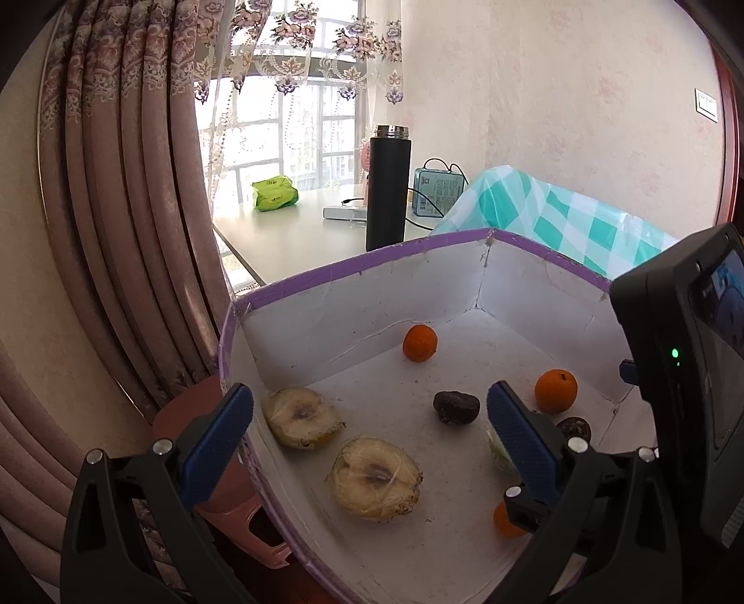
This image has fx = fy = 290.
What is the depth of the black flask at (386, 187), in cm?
45.7
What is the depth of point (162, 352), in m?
0.531
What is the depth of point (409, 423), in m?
0.242
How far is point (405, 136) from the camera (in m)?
0.392
